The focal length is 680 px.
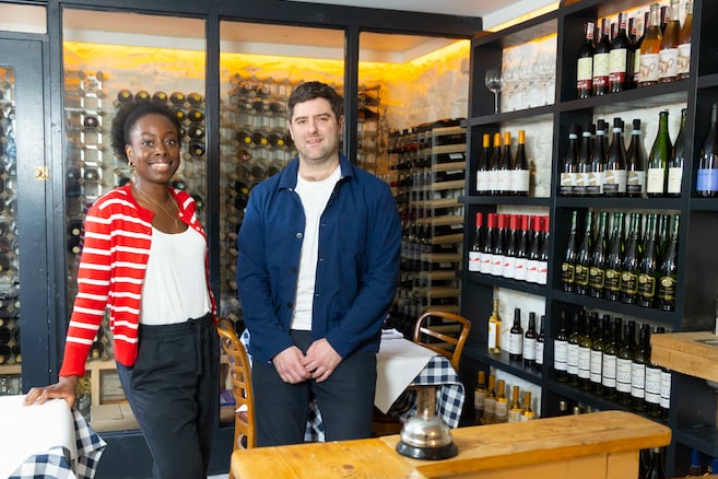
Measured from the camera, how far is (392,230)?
2.30m

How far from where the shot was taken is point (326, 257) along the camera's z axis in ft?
7.26

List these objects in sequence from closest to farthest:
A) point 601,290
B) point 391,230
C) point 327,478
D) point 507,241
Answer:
point 327,478 → point 391,230 → point 601,290 → point 507,241

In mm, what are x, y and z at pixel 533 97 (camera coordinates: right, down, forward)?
(891, -721, 3532)

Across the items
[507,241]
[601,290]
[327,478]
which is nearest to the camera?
[327,478]

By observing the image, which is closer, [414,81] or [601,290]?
[601,290]

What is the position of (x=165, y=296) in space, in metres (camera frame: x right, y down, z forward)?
(-0.59, 0.17, 2.04)

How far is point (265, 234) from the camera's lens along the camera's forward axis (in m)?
2.32

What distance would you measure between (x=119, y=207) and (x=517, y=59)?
8.06 ft

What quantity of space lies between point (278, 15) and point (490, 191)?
141cm

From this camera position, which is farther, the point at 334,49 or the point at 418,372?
the point at 334,49

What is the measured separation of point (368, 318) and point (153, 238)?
727mm

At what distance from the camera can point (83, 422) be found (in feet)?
5.96

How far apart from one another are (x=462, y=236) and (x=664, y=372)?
148cm

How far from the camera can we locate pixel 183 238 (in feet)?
6.96

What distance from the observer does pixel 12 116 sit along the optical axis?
3217 millimetres

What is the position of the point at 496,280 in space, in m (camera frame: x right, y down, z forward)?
(0.68, 0.20, 3.39)

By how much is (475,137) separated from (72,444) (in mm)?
2684

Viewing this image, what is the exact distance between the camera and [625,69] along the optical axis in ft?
8.97

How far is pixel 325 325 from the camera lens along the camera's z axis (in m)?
2.22

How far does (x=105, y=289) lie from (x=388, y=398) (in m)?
1.20

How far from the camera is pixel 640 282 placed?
262 centimetres

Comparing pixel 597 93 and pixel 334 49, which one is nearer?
pixel 597 93
